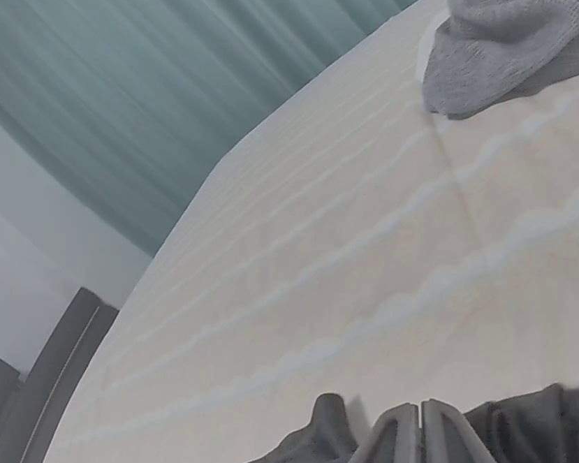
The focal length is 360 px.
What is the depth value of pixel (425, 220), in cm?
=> Looks like 20.1 centimeters.
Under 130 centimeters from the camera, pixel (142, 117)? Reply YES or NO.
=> NO.
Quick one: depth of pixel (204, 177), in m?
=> It's 2.071 meters away.
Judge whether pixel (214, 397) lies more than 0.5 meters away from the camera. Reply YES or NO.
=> NO.
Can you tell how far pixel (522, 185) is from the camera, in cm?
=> The depth is 15.4 centimeters.
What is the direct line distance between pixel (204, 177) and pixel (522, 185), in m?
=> Straight line: 2.025 meters.
